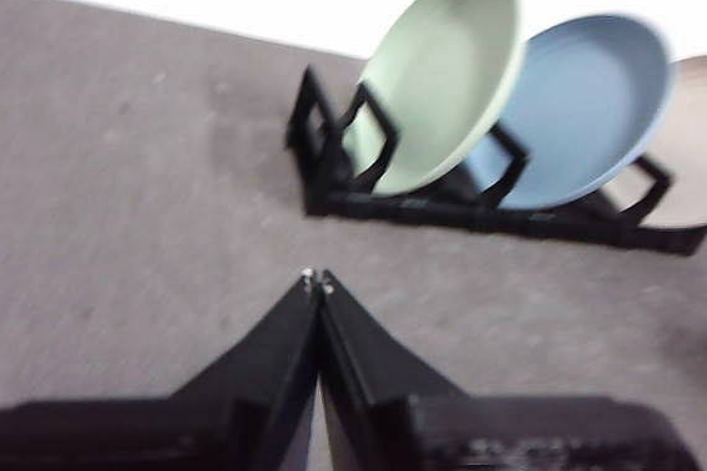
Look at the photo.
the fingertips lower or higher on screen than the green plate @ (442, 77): Lower.
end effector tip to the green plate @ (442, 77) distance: 38.6 cm.
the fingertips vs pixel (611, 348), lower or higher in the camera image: Higher.
